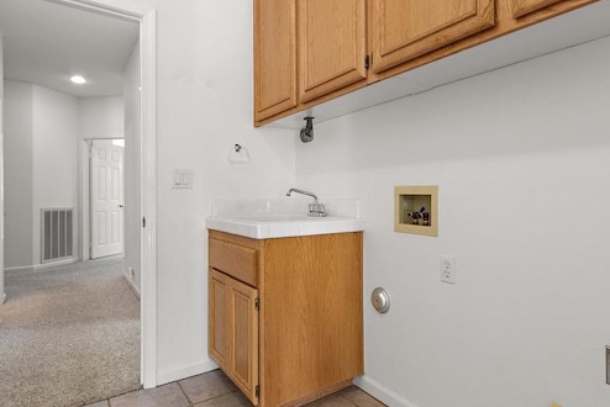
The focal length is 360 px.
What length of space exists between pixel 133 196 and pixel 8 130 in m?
2.57

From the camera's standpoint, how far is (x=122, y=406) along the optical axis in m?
1.83

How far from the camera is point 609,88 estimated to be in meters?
0.97

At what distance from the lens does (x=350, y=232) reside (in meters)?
1.83

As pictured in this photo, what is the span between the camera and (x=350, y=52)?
58.2 inches

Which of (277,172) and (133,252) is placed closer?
(277,172)

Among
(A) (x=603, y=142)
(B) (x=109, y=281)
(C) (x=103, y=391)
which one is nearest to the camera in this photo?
(A) (x=603, y=142)

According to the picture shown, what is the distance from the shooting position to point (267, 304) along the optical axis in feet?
5.17

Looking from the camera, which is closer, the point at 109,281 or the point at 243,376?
the point at 243,376

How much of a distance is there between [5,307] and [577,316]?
4357 millimetres

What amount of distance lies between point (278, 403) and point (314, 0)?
72.4 inches

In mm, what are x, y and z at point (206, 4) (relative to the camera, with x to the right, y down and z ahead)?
(-569, -1179, 2199)

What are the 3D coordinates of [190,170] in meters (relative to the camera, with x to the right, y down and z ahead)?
(-0.65, -0.19, 2.14)

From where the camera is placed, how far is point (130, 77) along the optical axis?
4.19 metres

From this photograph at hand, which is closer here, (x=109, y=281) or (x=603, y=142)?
(x=603, y=142)

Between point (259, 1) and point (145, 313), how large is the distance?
6.20ft

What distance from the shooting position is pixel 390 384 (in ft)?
5.60

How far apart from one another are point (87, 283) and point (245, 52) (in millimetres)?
3619

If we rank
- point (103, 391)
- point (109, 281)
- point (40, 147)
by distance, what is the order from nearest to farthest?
1. point (103, 391)
2. point (109, 281)
3. point (40, 147)

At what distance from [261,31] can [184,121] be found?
0.69m

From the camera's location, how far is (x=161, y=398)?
1.88 m

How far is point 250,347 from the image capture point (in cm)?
161

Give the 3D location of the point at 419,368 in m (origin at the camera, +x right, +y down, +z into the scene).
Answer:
(0.52, 0.74, 1.56)
